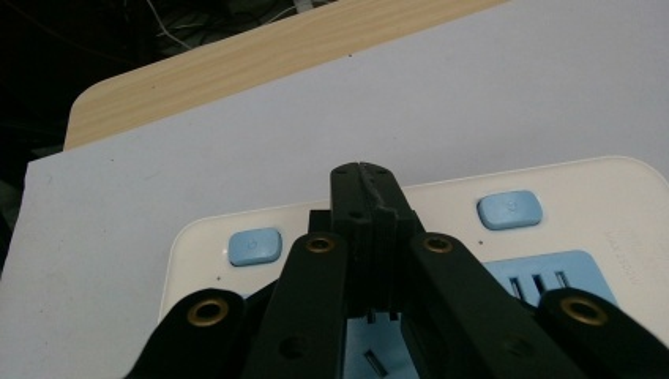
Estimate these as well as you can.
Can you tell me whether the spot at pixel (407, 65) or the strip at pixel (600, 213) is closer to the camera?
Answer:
the strip at pixel (600, 213)
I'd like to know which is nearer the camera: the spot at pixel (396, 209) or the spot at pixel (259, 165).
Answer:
the spot at pixel (396, 209)
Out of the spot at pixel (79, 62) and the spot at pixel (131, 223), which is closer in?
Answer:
the spot at pixel (131, 223)
